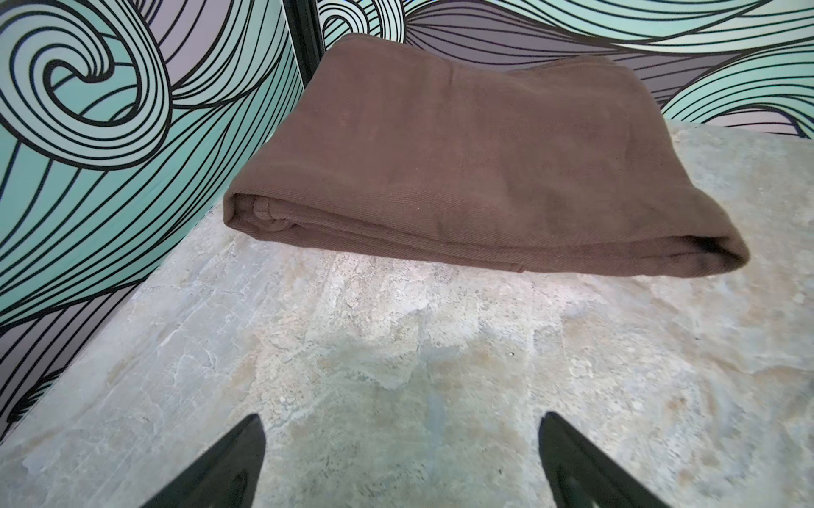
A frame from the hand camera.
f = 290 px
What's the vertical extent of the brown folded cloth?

about 5.3 cm

